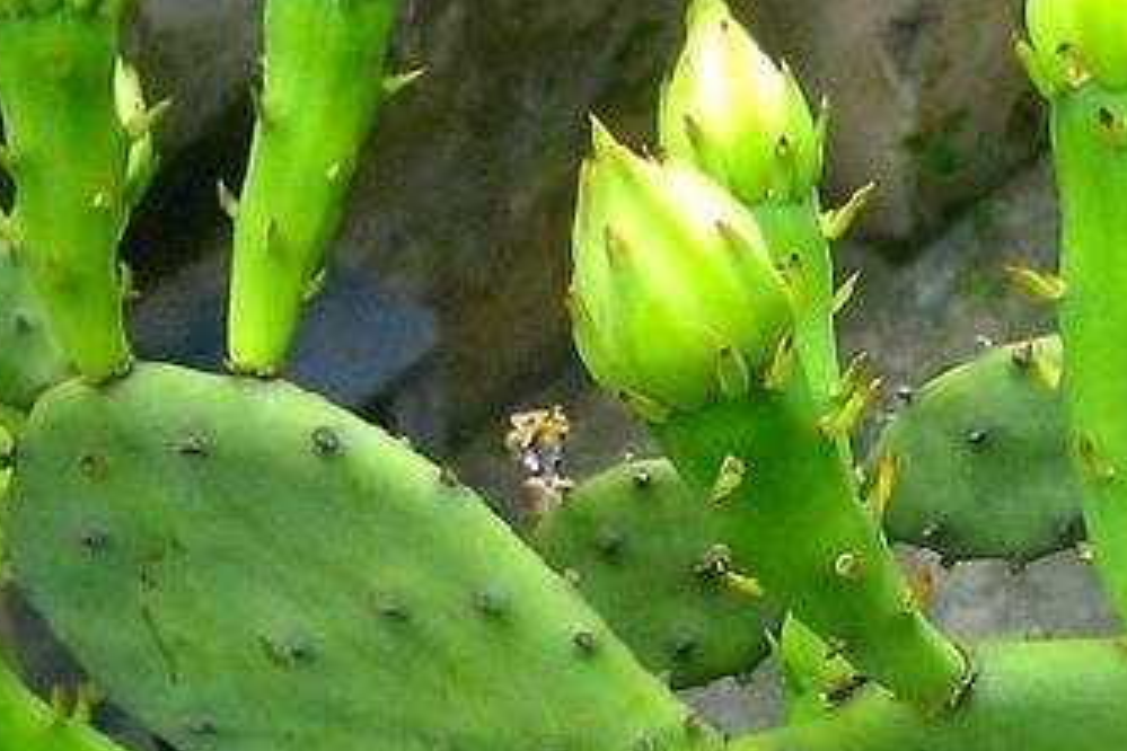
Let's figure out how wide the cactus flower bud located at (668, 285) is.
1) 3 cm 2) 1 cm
1) 3 cm
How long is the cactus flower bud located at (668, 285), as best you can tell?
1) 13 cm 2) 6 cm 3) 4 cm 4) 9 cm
3) 4 cm
